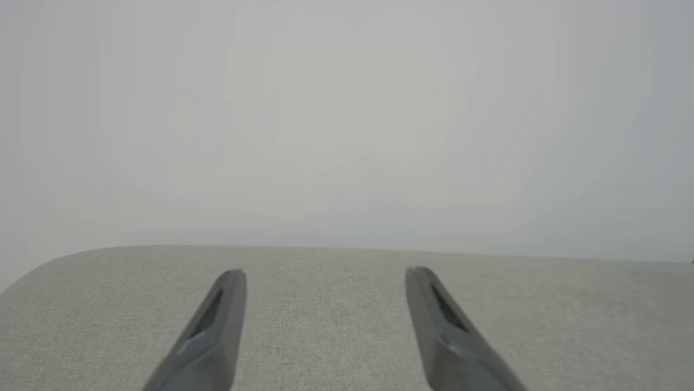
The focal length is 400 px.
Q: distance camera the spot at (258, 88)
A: 21 in
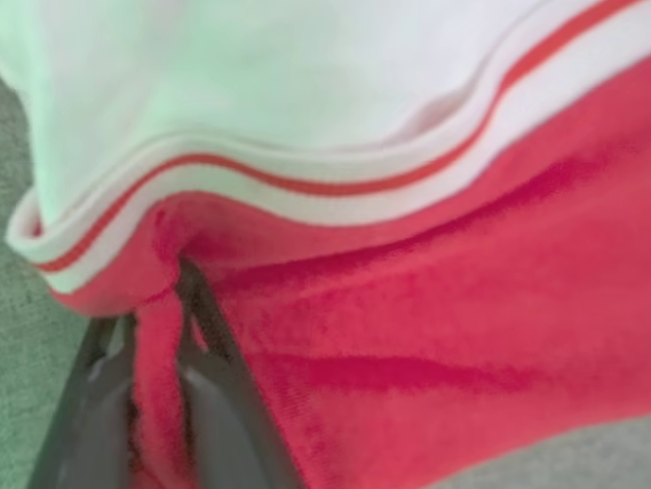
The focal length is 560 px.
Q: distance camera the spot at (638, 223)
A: 6 in
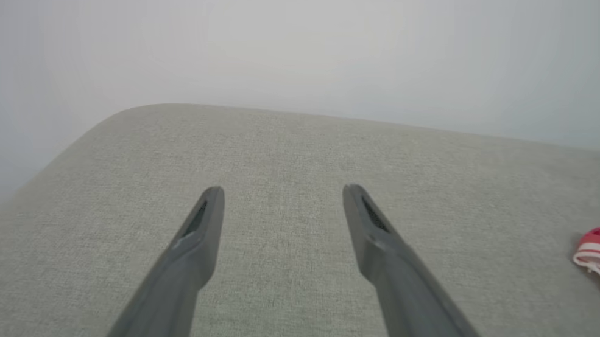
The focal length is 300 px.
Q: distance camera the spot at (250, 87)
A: 21 in
